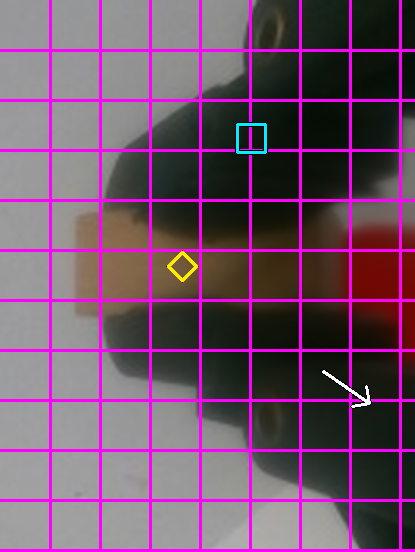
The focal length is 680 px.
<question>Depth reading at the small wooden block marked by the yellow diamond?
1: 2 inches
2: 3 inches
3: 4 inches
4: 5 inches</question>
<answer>3</answer>
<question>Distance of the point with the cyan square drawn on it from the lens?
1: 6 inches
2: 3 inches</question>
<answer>2</answer>
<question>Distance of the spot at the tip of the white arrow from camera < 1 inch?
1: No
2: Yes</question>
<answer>1</answer>
